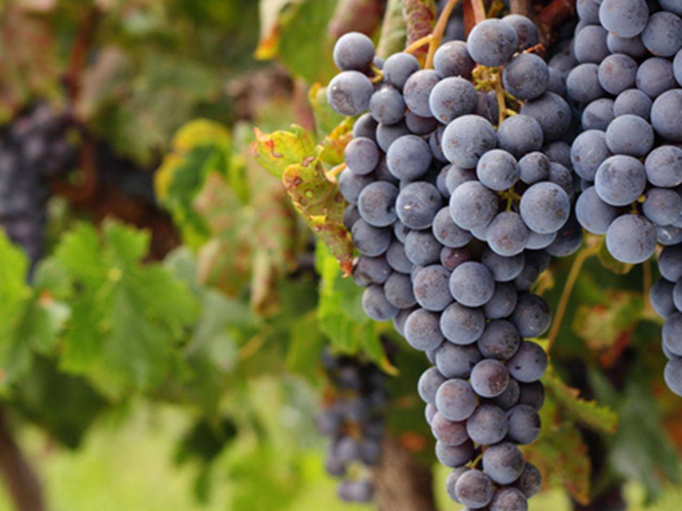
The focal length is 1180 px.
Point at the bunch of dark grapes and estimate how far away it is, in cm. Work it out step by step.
Location: (23, 174)
Opposite edges: (7, 237), (41, 103)
Size in the image = √((41 - 7)² + (237 - 103)²) = 138 px
Real size ≈ 13.4 cm
Distance = focal length × real size / size in the image = 1180 × 13.4 / 138 = 114.6 cm
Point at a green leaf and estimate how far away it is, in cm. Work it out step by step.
Location: (121, 310)
Opposite edges: (104, 223), (141, 388)
Size in the image = √((141 - 104)² + (388 - 223)²) = 169 px
Real size ≈ 13.6 cm
Distance = focal length × real size / size in the image = 1180 × 13.6 / 169 = 95.0 cm
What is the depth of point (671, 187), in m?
0.504
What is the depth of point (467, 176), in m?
0.520
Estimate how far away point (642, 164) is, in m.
0.503
